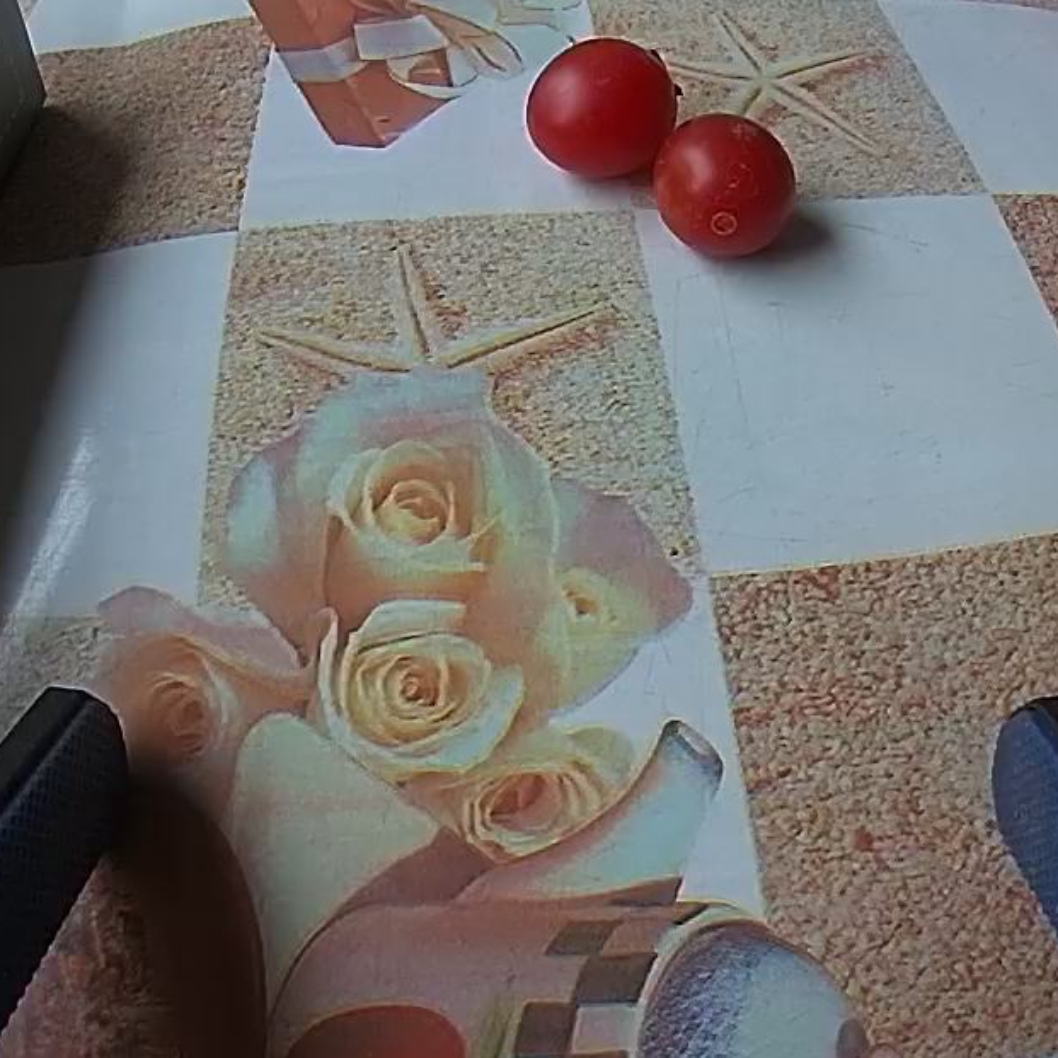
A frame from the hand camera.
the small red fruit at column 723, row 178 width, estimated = 2.1 cm
